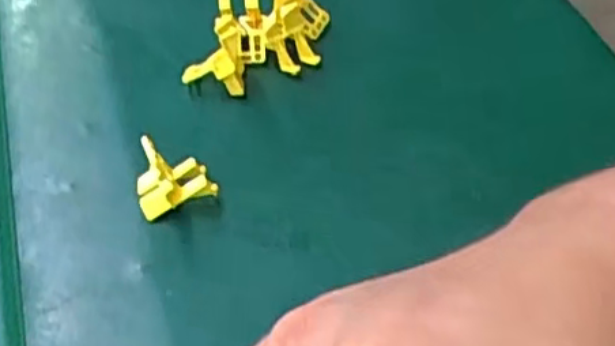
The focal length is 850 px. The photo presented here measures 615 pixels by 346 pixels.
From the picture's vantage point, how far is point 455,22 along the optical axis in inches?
17.08

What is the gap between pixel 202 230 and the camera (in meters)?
0.336

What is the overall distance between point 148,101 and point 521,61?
0.604 ft

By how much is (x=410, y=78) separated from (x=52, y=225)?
0.183m

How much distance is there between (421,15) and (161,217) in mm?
183

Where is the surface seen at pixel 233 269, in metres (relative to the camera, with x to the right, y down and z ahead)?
(-0.028, 0.037, 0.326)

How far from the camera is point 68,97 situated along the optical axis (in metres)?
0.384

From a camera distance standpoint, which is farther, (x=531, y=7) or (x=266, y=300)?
(x=531, y=7)

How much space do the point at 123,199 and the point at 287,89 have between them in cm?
10.0

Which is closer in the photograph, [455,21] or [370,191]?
[370,191]

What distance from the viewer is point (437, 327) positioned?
0.163 metres

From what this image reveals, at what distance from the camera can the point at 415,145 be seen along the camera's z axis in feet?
1.255

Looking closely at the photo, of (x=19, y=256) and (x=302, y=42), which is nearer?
(x=19, y=256)

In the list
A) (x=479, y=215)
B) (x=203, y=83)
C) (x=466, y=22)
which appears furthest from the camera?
(x=466, y=22)

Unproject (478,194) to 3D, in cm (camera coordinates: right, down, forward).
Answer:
(7.2, 0.9, 36.1)

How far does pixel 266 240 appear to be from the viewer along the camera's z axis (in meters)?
0.336

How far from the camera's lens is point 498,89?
0.418 meters

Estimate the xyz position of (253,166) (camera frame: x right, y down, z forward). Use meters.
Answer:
(-0.023, -0.003, 0.359)

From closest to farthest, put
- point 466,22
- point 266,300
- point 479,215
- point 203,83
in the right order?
point 266,300 → point 479,215 → point 203,83 → point 466,22

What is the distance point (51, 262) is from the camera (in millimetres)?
321

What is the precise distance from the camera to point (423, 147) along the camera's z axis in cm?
38.2

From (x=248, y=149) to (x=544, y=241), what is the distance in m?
0.193

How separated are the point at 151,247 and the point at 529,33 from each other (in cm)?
22.7
